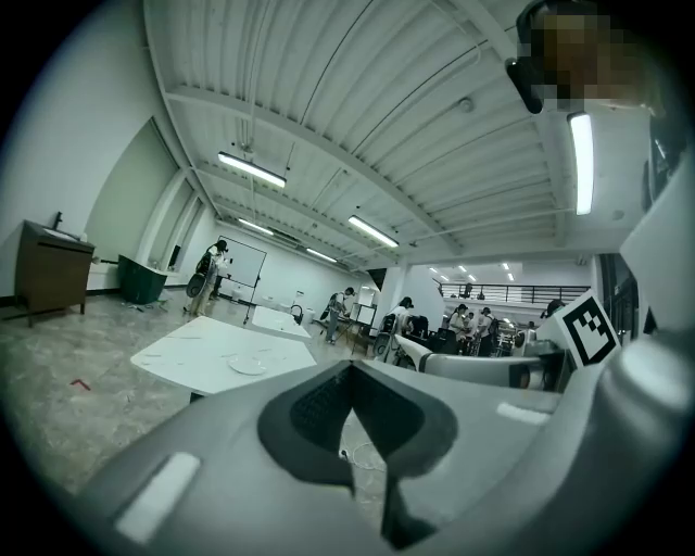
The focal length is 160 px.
<question>Calculate the distance from the plate at (249,367) to the point at (247,196). Report lengths in centimetres. Answer in JSON.</question>
<answer>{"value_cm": 440}</answer>
<question>Would you say the point at (236,174) is behind the plate at (249,367), depth-wise, from the camera's view? Answer in JSON.</question>
<answer>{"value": true}</answer>
<question>So how far away from us is the point at (247,196) in this picture, in centimetres? Answer in JSON.</question>
<answer>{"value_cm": 347}</answer>
<question>Give the depth of the point at (368,217) relative to the camera. Report lengths in centimetres. Answer in JSON.</question>
<answer>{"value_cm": 320}</answer>
<question>Which one's further back, the point at (377,197) or the point at (416,189)? Answer in JSON.</question>
<answer>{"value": "point at (377,197)"}</answer>
<question>Camera-to-point at (356,261) range, in centimetres? Answer in JSON.</question>
<answer>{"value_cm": 497}</answer>
